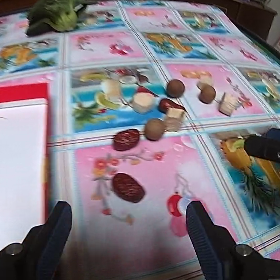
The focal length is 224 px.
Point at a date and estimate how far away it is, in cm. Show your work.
Pixel: (128, 188)
Edges: (112, 177), (141, 199)
Span in the image = √((141 - 112)² + (199 - 177)²) = 36 px
True span ≈ 2.9 cm
Distance = focal length × true span / span in the image = 224 × 2.9 / 36 = 18.0 cm
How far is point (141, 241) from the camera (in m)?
0.157
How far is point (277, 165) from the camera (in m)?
0.211
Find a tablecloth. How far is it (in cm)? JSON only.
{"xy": [221, 54], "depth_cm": 37.9}
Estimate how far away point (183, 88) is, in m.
0.263
